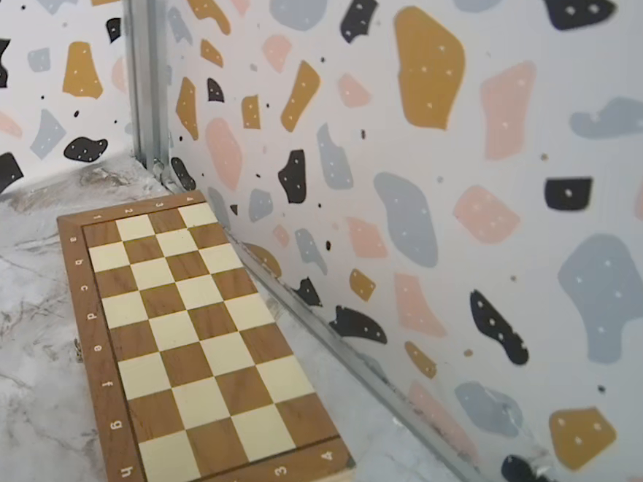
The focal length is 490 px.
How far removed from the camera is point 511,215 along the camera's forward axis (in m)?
0.302

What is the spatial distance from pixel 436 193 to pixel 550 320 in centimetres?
8.6

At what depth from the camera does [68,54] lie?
1.431 ft

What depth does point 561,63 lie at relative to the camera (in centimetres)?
26.8

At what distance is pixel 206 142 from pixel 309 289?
0.174 meters

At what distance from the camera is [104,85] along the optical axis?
479 mm

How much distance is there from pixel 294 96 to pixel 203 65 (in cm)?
12.0

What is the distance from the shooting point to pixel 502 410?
33.8 cm

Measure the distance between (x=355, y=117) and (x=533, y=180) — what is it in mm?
112

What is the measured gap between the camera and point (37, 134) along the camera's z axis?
442 millimetres

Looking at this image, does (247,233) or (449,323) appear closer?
(449,323)

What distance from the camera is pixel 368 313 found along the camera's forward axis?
1.294 ft

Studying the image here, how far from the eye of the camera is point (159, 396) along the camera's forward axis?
0.254 meters

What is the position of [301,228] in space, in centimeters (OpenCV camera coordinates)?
(-2.1, -0.9, 42.0)

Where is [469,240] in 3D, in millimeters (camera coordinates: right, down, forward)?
(78, 1, 323)

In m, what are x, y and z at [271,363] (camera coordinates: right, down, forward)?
(-0.030, 0.067, 0.289)

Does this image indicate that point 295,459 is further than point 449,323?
No

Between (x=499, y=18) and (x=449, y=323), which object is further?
(x=449, y=323)

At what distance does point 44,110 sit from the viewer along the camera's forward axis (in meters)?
0.439

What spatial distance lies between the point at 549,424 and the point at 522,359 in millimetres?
36

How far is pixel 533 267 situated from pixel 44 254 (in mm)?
332

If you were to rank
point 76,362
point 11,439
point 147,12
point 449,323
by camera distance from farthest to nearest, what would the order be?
1. point 147,12
2. point 449,323
3. point 76,362
4. point 11,439

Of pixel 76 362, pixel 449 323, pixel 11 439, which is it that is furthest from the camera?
pixel 449 323
